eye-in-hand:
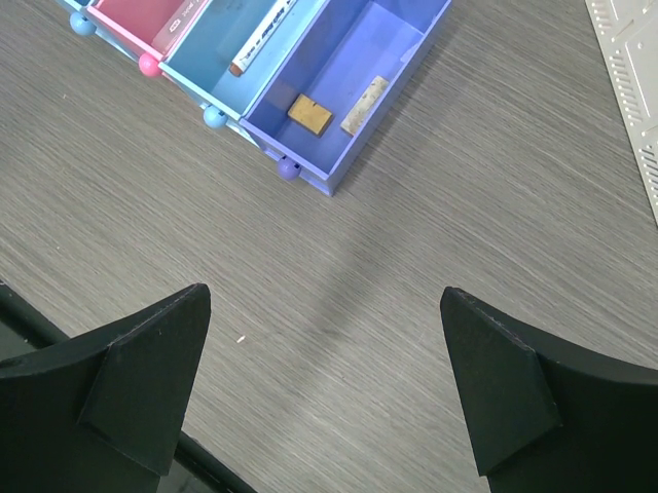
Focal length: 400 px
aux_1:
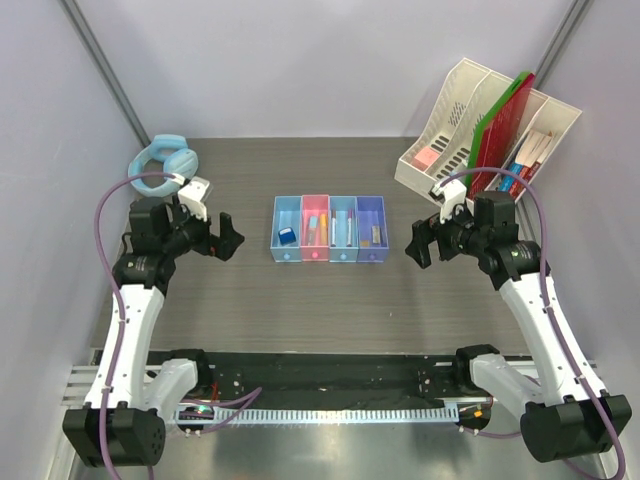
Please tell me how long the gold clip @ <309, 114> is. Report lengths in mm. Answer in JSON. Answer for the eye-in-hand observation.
{"value_mm": 33}

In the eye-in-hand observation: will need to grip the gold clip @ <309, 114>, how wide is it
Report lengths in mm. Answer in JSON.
{"value_mm": 22}

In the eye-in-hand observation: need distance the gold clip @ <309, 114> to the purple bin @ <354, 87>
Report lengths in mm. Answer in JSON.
{"value_mm": 49}

